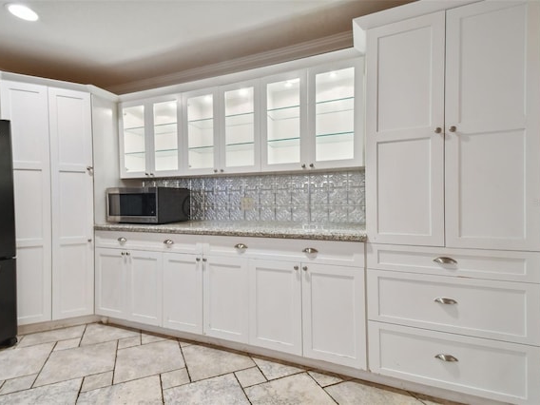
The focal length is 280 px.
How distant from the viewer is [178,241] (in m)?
2.22

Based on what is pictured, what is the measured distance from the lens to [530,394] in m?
1.43

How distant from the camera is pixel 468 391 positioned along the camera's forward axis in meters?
1.52

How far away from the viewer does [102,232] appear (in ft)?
8.36

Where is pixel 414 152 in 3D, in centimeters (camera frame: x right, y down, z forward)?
(82, -29, 162)

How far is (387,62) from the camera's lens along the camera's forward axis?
1663 mm

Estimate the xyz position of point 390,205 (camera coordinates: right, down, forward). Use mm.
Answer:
(707, 20, 1664)

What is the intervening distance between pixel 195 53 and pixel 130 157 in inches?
47.6

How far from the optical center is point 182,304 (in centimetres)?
221

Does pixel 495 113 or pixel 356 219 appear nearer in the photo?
pixel 495 113

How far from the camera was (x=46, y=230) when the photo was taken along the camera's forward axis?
2377 millimetres

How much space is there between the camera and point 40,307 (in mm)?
2360

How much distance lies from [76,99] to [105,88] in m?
0.90

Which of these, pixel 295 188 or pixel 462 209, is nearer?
pixel 462 209

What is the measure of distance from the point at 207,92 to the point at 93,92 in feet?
3.63

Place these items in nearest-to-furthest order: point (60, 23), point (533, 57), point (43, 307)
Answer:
point (533, 57) → point (60, 23) → point (43, 307)

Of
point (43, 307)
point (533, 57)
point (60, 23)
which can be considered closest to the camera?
point (533, 57)

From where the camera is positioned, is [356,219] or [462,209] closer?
[462,209]

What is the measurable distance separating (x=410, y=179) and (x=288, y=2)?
1.40 metres

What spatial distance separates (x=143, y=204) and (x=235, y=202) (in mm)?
840

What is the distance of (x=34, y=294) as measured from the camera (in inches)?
92.3

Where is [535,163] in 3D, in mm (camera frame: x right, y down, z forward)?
(1310, -190, 1410)

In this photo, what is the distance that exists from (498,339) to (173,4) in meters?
2.75
